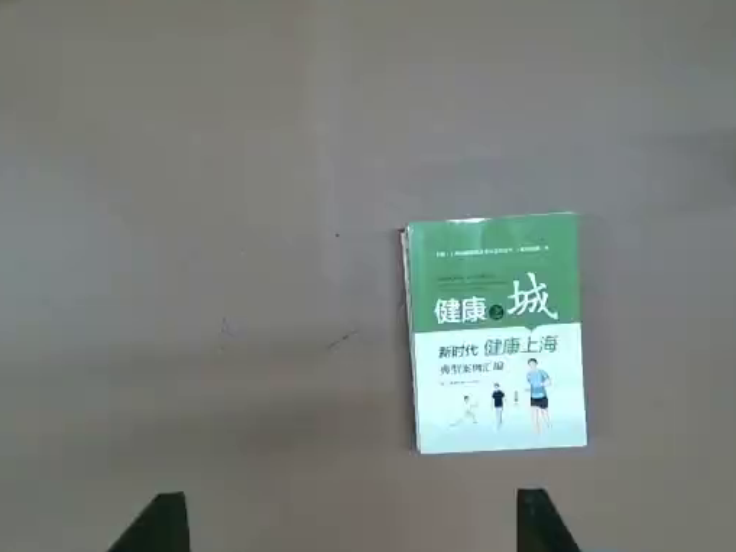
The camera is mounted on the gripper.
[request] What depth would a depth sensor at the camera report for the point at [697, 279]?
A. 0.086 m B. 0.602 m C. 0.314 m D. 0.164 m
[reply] B. 0.602 m
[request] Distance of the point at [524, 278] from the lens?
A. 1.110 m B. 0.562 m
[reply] B. 0.562 m
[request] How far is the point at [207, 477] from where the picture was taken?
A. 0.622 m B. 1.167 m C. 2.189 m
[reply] A. 0.622 m
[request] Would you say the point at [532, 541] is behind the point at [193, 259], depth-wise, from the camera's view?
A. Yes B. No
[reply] B. No
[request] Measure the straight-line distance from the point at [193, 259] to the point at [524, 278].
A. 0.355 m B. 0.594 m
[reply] A. 0.355 m
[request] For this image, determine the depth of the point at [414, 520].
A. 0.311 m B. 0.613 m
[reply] B. 0.613 m
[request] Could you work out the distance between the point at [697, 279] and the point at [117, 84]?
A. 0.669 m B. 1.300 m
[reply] A. 0.669 m
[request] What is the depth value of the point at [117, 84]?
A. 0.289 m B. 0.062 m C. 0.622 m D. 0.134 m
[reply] C. 0.622 m
